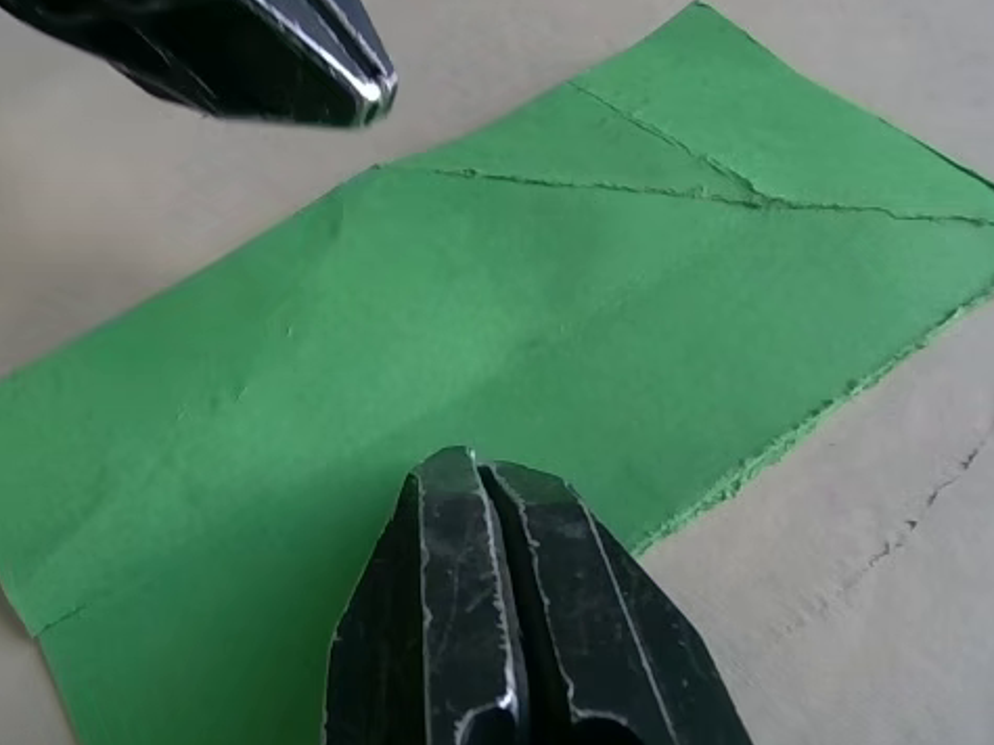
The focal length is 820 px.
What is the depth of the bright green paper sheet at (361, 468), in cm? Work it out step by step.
Actual size ~ 14.9 cm
Opposite edges: (44, 650), (923, 147)
Size in the image = sqrt((923 - 44)**2 + (650 - 147)**2) = 1013 px
Depth = focal length * actual size / size in the image = 820 * 14.9 / 1013 = 12.1 cm
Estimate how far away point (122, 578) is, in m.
0.105
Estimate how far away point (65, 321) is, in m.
0.138
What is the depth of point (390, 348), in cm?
12.0
